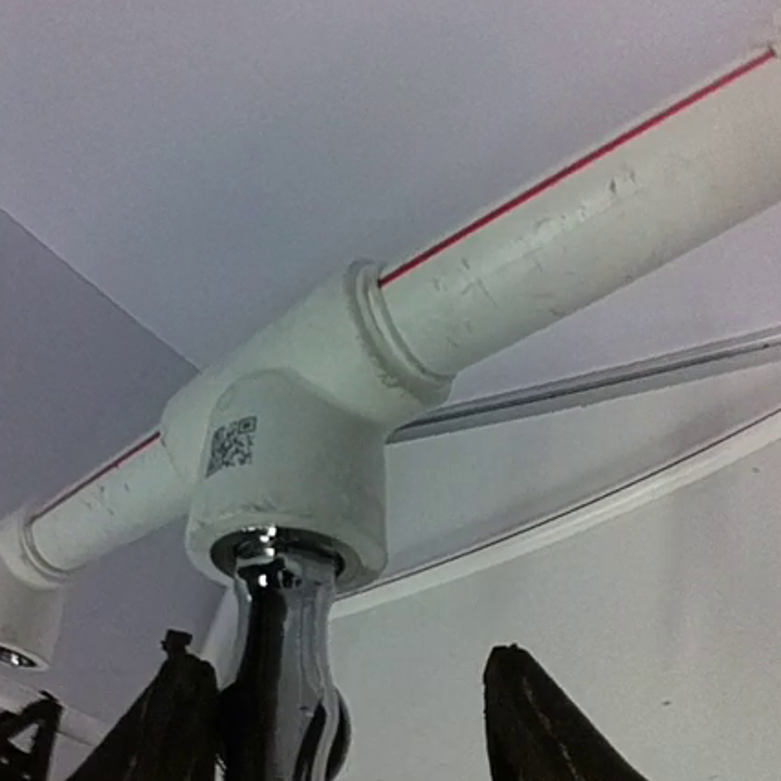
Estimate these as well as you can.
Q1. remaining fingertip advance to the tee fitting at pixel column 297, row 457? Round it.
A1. 0.03 metres

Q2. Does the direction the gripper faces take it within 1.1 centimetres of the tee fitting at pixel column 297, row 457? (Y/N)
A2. N

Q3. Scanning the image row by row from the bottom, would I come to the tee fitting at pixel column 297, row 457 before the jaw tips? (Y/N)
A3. N

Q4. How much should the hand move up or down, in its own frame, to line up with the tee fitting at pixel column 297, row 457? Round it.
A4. Up: 0.02 metres

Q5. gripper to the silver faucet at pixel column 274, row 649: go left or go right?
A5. Left

